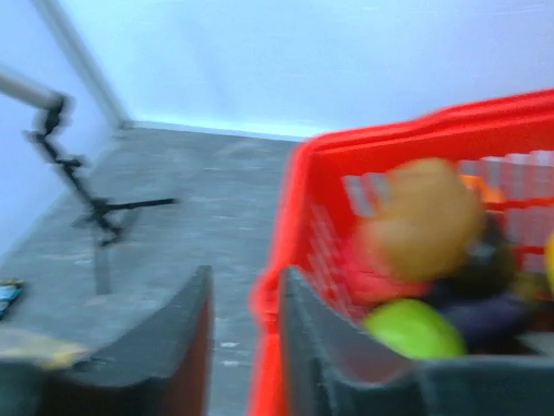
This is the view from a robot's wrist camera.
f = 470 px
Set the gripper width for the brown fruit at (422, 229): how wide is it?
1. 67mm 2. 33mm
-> 1
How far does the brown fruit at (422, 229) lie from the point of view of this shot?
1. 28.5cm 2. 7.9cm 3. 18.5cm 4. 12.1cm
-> 1
